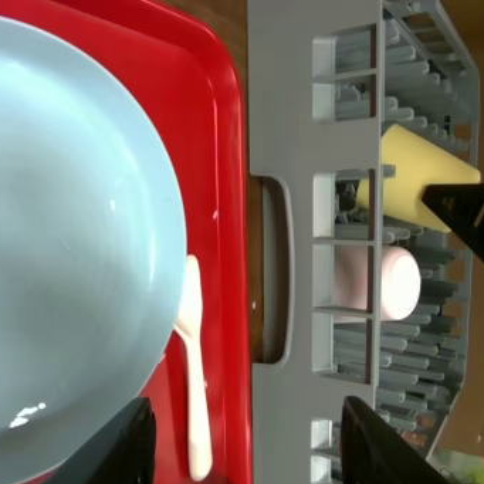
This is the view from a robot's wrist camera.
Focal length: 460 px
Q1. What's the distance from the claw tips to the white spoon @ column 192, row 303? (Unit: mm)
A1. Around 197 millimeters to the white spoon @ column 192, row 303.

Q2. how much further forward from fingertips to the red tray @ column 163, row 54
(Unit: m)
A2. Roughly 0.224 meters ahead of the tips.

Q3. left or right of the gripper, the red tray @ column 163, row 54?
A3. For the red tray @ column 163, row 54, it's left.

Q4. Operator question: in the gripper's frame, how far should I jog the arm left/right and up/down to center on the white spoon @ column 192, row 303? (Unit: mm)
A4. Move the gripper 37 millimeters left and 81 millimeters down.

